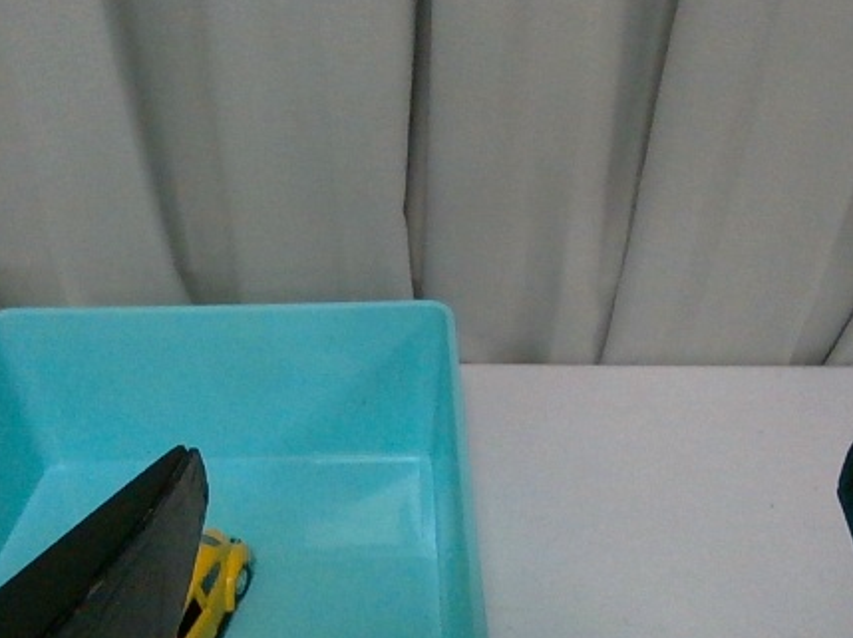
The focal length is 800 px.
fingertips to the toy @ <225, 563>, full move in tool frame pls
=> 10.6 centimetres left, then 22.1 centimetres down, then 17.2 centimetres forward.
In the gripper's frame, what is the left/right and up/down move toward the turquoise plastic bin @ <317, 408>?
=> 7.5 centimetres left, then 20.7 centimetres down.
